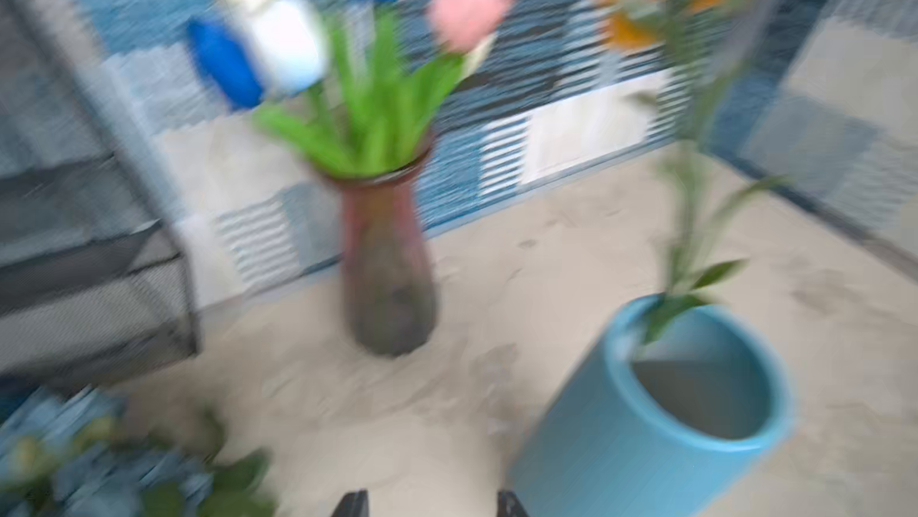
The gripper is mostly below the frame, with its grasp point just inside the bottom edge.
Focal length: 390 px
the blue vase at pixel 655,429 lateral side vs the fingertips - right
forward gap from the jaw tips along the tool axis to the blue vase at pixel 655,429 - 5 centimetres
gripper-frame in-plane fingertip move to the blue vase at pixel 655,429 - right: 9 centimetres, then down: 3 centimetres
